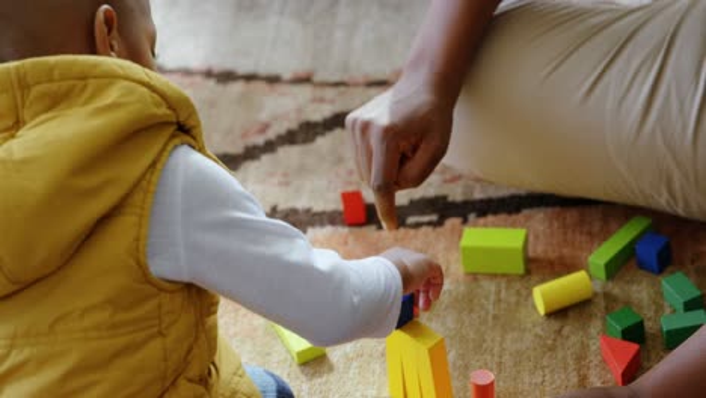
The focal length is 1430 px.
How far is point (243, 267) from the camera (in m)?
0.931
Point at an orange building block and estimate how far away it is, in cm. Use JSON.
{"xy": [620, 358], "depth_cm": 109.8}
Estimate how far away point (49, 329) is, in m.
0.916
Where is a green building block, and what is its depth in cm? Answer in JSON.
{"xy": [617, 249], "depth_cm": 119.7}
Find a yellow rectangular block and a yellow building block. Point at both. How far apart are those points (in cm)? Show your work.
Yellow rectangular block: at (297, 345), depth ≈ 116.5 cm
Yellow building block: at (563, 293), depth ≈ 116.8 cm
Offset in the image plane ≈ 22.2 cm
Depth offset = 116.8 - 116.5 = 0.3 cm
Total distance = sqrt(offset in the image plane^2 + depth offset^2) = sqrt(22.2^2 + 0.3^2) = 22.2 cm
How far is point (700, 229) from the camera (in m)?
1.226
